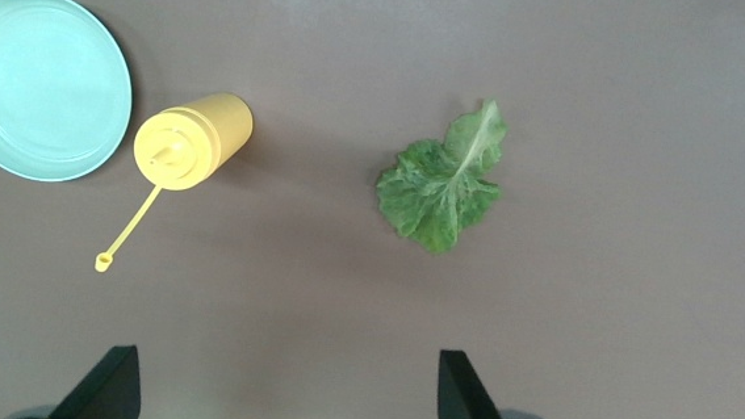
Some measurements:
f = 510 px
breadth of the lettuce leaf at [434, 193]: 10 cm.
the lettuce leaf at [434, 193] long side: 16 cm.
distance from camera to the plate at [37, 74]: 54 cm.
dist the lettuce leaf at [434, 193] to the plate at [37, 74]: 44 cm.
